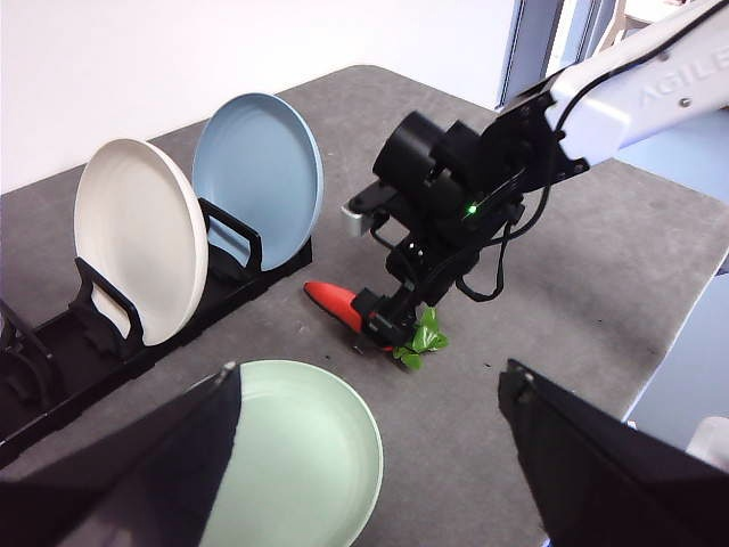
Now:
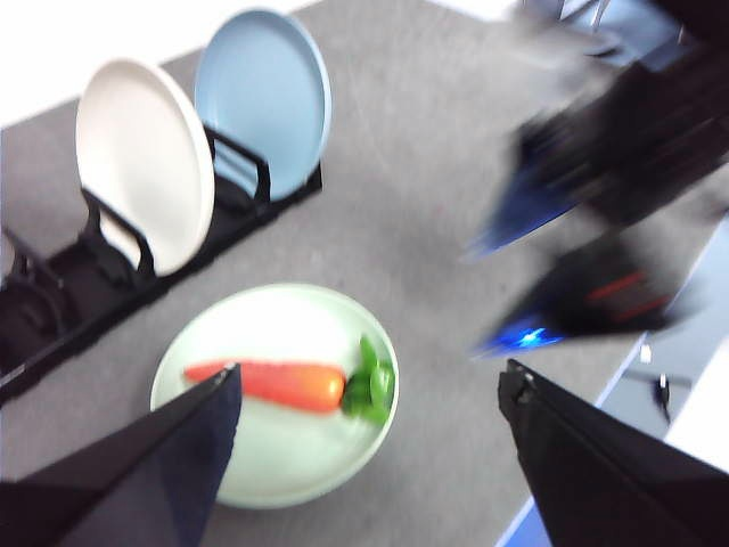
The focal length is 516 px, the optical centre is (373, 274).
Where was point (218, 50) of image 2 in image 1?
[216, 131]
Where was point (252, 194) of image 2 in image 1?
[243, 266]
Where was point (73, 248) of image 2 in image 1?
[63, 319]
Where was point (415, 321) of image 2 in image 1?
[400, 397]
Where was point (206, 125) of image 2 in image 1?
[202, 201]
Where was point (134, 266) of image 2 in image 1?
[123, 337]
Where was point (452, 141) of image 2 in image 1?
hidden
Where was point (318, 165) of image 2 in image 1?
[308, 238]
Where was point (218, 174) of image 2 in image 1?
[212, 246]
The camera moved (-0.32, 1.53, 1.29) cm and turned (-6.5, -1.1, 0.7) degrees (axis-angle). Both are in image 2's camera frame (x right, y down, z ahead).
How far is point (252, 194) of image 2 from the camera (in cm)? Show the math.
Same point in image 1: (243, 266)
Lens distortion: small
Corrected for the turn = (243, 266) rotated by (6.5, 1.1, -0.7) degrees = (252, 209)
Shift in y = 209 - 194 = 15 px
Pixels from centre = 209 - 274 = -65 px
Depth = (focal length * move down - pixels from centre * move ahead) / shift = (516 * 1.53 - (-65) * 1.29) / 15 = (789.48 - (-83.85)) / 15 = 873.33 / 15 = 58.2 cm
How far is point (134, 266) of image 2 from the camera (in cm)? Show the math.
Same point in image 1: (123, 337)
Lens distortion: small
Corrected for the turn = (123, 337) rotated by (6.5, 1.1, -0.7) degrees = (137, 281)
Shift in y = 281 - 266 = 15 px
Pixels from centre = 281 - 274 = 7 px
Depth = (focal length * move down - pixels from centre * move ahead) / shift = (516 * 1.53 - 7 * 1.29) / 15 = (789.48 - 9.03) / 15 = 780.45 / 15 = 52.0 cm
